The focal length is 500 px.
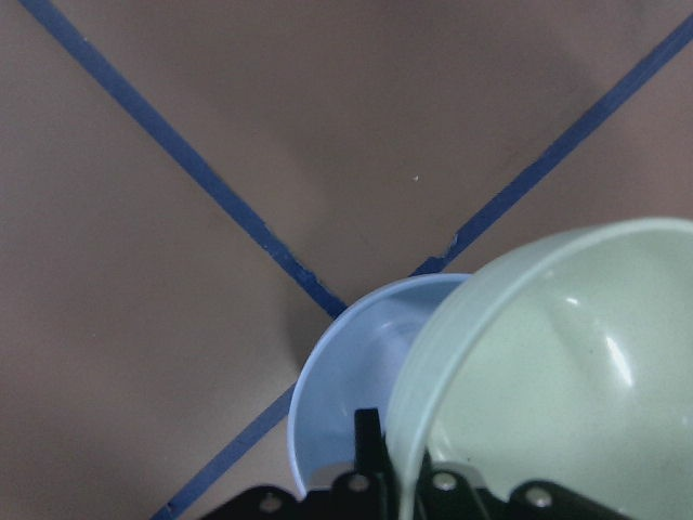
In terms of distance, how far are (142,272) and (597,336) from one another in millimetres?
201

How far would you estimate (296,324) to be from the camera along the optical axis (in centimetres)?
25.9

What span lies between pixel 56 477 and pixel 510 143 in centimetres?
29.1

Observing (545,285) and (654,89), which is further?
(654,89)

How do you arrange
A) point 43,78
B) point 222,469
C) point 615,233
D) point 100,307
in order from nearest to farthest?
point 615,233 < point 43,78 < point 100,307 < point 222,469

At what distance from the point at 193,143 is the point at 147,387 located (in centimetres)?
12.6

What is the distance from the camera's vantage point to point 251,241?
24.9 centimetres

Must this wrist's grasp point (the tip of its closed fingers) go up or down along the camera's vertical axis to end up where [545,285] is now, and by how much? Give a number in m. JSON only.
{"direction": "up", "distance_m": 0.050}

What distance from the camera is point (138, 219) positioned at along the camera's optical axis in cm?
24.2

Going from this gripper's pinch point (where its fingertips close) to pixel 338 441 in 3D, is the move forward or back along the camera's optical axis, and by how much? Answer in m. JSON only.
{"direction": "forward", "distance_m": 0.089}

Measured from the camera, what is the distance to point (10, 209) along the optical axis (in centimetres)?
23.6

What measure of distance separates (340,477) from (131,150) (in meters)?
0.186

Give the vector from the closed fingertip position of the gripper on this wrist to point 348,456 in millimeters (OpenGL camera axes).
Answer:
(-12, -41, -92)

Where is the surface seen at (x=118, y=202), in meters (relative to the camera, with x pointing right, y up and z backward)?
(-0.109, 0.028, -0.239)

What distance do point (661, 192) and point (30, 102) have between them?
0.312m

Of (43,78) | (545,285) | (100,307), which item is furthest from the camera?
(100,307)

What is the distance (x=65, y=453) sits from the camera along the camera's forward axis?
261 mm

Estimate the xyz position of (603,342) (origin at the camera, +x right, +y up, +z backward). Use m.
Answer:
(0.081, -0.026, -0.160)

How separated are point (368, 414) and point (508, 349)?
0.158 feet

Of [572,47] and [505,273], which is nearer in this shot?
[505,273]

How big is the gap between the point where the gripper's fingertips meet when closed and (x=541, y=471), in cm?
5.2

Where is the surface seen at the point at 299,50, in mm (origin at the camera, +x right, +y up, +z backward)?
(-23, 97, -234)

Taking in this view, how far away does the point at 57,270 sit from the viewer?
0.243 meters

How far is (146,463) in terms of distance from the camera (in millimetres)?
266

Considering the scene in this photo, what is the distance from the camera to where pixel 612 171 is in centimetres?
25.8

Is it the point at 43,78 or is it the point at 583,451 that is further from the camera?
the point at 43,78

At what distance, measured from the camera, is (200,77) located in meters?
0.232
